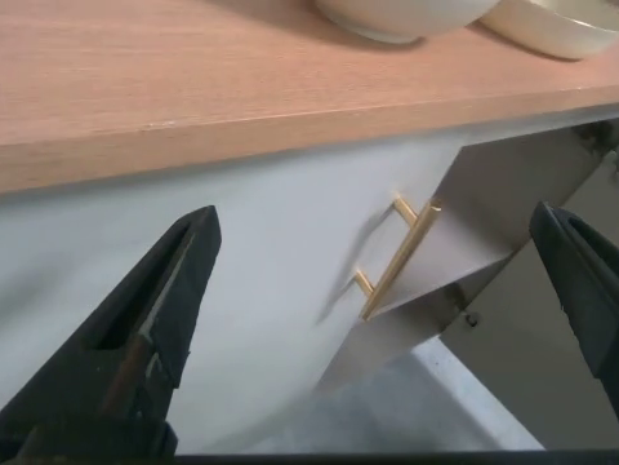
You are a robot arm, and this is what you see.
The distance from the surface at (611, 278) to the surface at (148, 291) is 105 millimeters.
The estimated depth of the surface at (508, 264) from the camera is 707 millimeters.
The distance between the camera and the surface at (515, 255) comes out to 692 millimeters.
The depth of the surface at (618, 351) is 83 millimeters.
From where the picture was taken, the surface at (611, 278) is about 88 millimeters away.
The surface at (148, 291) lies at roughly 98 millimeters from the camera.
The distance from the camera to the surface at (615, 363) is 84 millimeters.
